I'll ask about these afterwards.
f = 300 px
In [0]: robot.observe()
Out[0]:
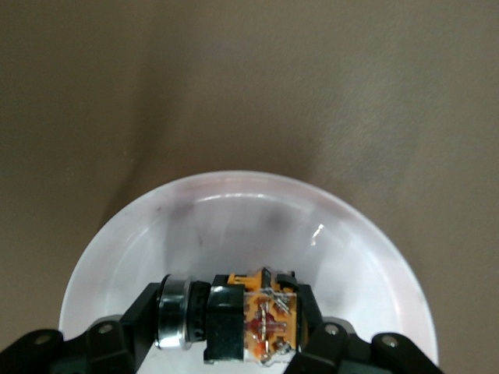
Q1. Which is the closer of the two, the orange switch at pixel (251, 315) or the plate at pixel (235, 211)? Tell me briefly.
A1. The orange switch, I think.

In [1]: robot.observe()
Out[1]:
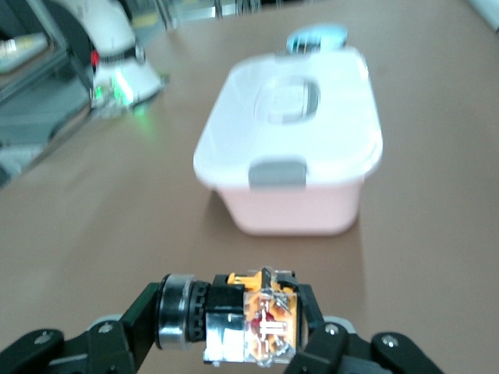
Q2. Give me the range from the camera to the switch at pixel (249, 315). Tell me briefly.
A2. It's roughly 13 centimeters from the lens.

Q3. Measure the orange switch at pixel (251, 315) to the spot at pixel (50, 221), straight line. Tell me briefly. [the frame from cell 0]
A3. Approximately 13 centimeters.

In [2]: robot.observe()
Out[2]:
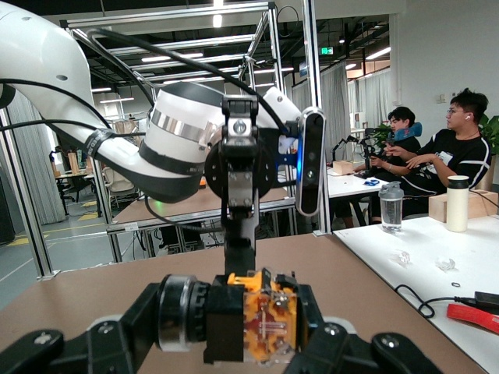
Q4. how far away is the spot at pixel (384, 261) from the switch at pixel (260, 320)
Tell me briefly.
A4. My estimate is 99 centimeters.

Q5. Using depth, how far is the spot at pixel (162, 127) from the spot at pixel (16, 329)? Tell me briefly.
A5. Around 91 centimeters.

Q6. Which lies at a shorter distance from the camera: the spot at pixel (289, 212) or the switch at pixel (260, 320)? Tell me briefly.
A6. The switch at pixel (260, 320), I think.

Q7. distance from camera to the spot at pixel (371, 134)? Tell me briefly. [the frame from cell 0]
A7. It's about 15 centimeters away.

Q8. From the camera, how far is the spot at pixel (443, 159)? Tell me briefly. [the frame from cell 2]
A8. Depth: 224 centimeters.

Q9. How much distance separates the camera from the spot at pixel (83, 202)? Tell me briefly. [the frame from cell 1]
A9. 64 centimeters.

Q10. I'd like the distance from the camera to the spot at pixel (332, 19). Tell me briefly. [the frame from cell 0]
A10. Close to 15 centimeters.

